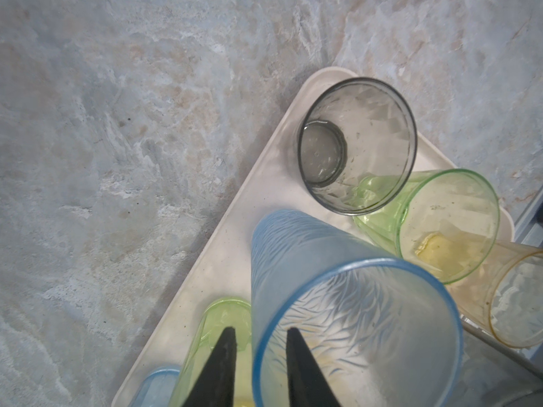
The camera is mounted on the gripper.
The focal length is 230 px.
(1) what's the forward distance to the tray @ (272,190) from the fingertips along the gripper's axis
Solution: 0.133 m
